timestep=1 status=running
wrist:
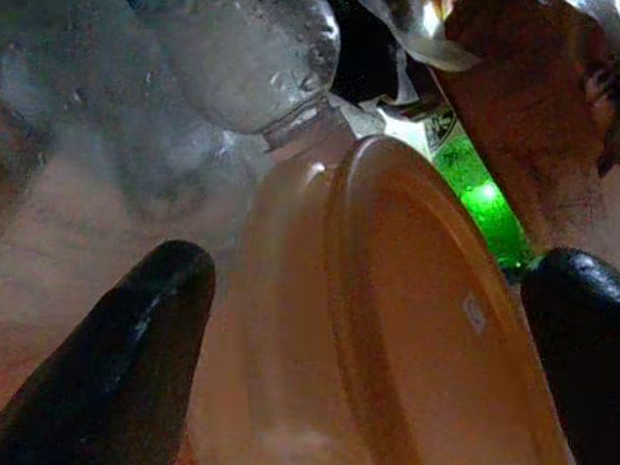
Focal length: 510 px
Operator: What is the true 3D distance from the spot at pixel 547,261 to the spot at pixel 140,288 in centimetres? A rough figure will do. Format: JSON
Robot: {"answer_cm": 7}
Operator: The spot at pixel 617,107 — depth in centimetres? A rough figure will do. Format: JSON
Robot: {"answer_cm": 24}
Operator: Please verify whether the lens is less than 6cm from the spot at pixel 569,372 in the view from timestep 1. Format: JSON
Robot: {"answer": false}
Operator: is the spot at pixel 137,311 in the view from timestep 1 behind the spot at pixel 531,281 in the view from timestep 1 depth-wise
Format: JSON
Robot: {"answer": false}
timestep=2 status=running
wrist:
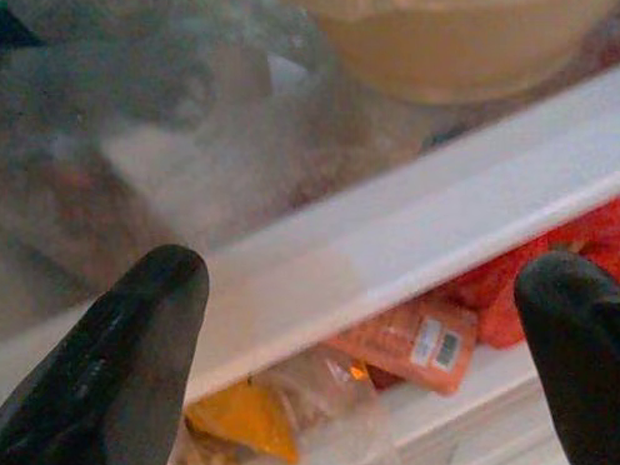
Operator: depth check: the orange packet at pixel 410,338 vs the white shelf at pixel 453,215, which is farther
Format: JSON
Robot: {"answer": "orange packet"}
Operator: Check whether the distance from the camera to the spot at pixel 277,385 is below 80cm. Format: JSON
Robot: {"answer": true}
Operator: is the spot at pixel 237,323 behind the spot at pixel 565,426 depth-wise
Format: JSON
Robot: {"answer": true}
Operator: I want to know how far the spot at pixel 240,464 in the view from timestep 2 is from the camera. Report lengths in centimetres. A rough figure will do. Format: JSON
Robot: {"answer_cm": 33}
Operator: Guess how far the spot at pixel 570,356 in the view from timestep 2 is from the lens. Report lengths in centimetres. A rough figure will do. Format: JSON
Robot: {"answer_cm": 8}
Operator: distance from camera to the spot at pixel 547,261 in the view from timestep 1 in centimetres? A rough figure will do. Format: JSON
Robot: {"answer_cm": 9}
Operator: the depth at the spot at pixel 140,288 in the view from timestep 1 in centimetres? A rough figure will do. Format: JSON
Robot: {"answer_cm": 8}
